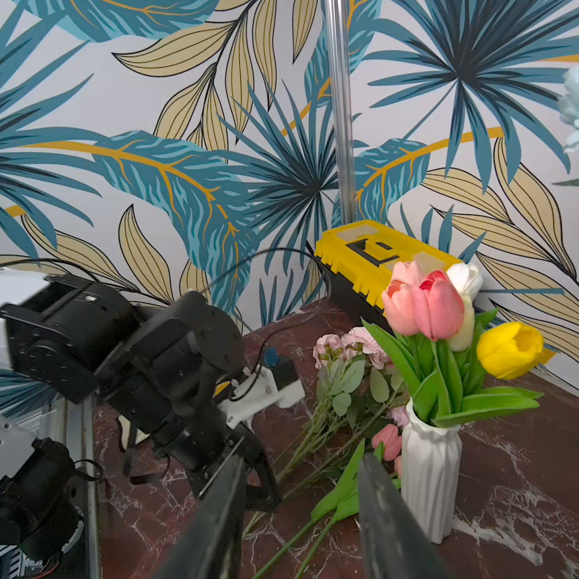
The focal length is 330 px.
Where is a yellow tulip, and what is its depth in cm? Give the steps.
Position in the image: (511, 344)
Endpoints: (482, 364), (540, 334)
Size in the image = sqrt((540 - 482)^2 + (364 - 334)^2) = 65 px
Physical size: about 4.5 cm
Distance from the camera = focal length * physical size / size in the image = 330 * 4.5 / 65 = 22.8 cm
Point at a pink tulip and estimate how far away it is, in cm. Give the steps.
Position in the image: (437, 300)
Endpoints: (420, 283), (454, 335)
Size in the image = sqrt((454 - 420)^2 + (335 - 283)^2) = 62 px
Physical size: about 4.4 cm
Distance from the camera = focal length * physical size / size in the image = 330 * 4.4 / 62 = 23.4 cm
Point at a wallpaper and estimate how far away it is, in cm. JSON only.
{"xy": [460, 133], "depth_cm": 60.4}
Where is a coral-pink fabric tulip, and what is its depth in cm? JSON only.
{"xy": [386, 437], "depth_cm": 46.2}
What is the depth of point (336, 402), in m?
0.484
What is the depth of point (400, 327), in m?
0.261
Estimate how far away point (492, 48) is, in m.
0.519
